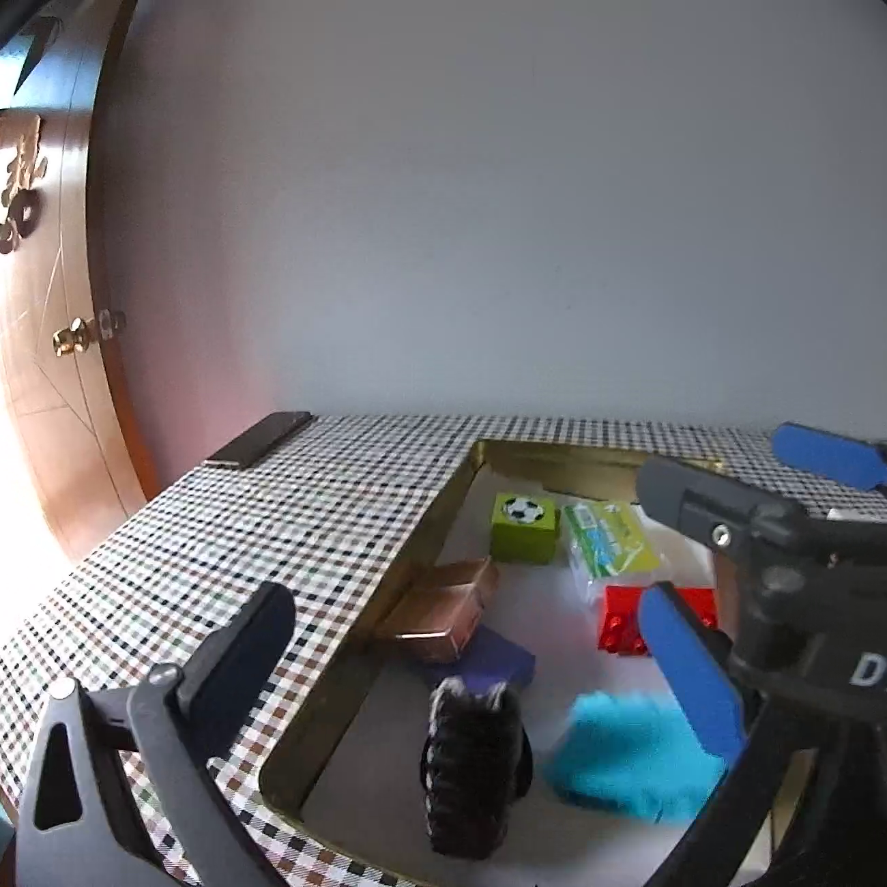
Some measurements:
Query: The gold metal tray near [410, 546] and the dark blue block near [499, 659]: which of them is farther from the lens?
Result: The gold metal tray is more distant.
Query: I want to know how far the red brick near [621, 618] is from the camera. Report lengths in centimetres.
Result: Its depth is about 17.7 centimetres.
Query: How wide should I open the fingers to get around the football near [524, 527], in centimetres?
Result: My estimate is 4.0 centimetres.
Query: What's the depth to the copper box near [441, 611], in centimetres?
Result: 17.8 centimetres from the camera.
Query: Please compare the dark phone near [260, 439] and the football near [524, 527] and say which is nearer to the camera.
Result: Going with the football.
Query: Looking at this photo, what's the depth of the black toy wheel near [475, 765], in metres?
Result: It's roughly 0.104 metres from the lens.
